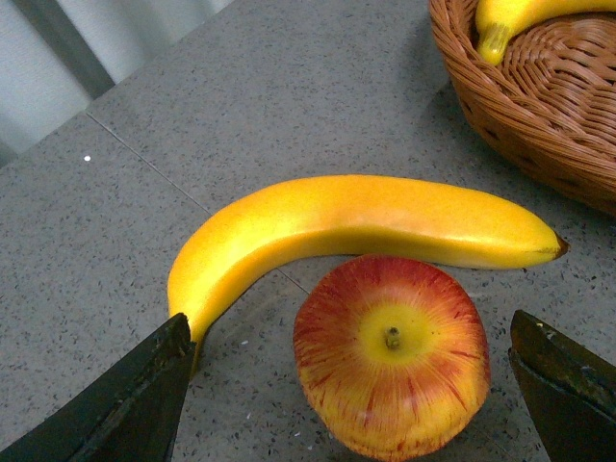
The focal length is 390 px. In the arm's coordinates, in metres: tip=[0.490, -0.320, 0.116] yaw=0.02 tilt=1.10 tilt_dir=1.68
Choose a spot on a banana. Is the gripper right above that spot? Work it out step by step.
Banana: at (339, 214)
Going straight down, the gripper lands at: (346, 344)
Error right in the image ≈ -0.002 m
Error up in the image ≈ 0.070 m
Image right, in the arm's axes = (cos(yaw), sin(yaw)) = (cos(0.02), sin(0.02)) = (1.000, 0.020)
Image up, in the arm's axes = (-sin(yaw), cos(yaw)) = (-0.020, 1.000)
Move = error right · image right + error up · image up = -0.002 · (1.000, 0.020) + 0.070 · (-0.020, 1.000) = (-0.003, 0.070) m
New position = tip + move = (0.490, -0.320) + (-0.003, 0.070) = (0.487, -0.250) m
Length of the move = √((-0.003)² + 0.070²) = 0.070 m
Lined up (within 0.02 m)? 0.070 ≥ 0.02, so no
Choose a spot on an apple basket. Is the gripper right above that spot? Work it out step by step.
Apple basket: at (505, 101)
Going straight down, the gripper lands at: (346, 344)
Error right in the image ≈ 0.072 m
Error up in the image ≈ 0.101 m
Image right, in the arm's axes = (cos(yaw), sin(yaw)) = (cos(0.02), sin(0.02)) = (1.000, 0.020)
Image up, in the arm's axes = (-sin(yaw), cos(yaw)) = (-0.020, 1.000)
Move = error right · image right + error up · image up = 0.072 · (1.000, 0.020) + 0.101 · (-0.020, 1.000) = (0.070, 0.102) m
New position = tip + move = (0.490, -0.320) + (0.070, 0.102) = (0.560, -0.218) m
Length of the move = √(0.070² + 0.102²) = 0.124 m
Lined up (within 0.02 m)? 0.124 ≥ 0.02, so no
